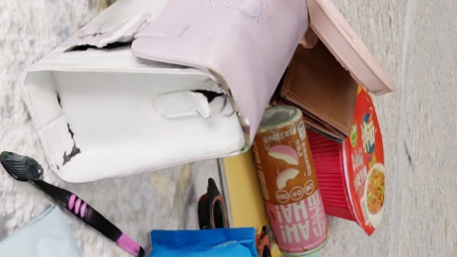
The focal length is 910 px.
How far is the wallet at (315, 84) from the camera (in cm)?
103.9
